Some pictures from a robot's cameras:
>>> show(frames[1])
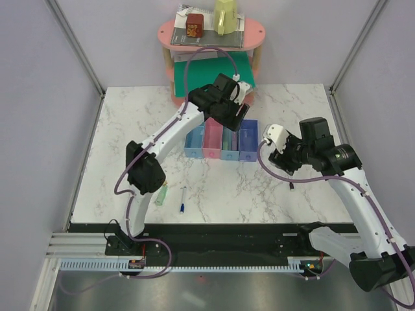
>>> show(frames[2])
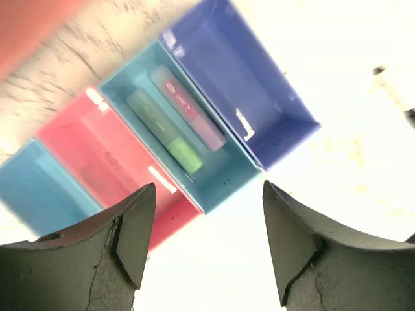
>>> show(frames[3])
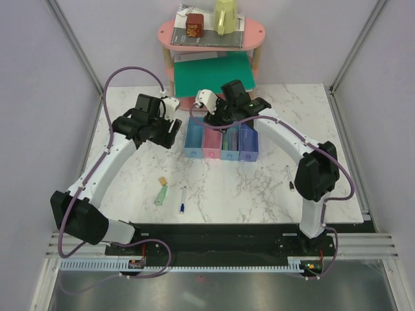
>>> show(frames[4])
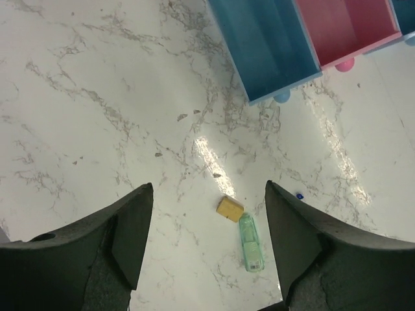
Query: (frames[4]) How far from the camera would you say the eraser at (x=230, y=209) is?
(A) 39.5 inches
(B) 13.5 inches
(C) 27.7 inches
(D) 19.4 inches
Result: B
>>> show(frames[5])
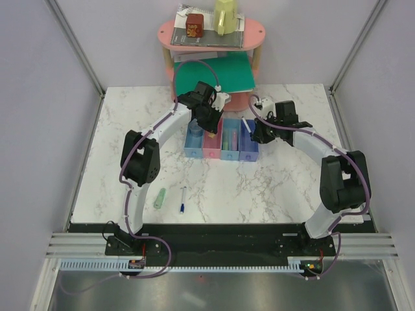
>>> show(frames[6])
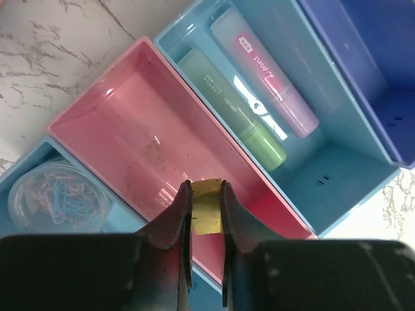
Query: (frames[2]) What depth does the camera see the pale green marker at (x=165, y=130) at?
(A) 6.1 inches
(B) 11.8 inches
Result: B
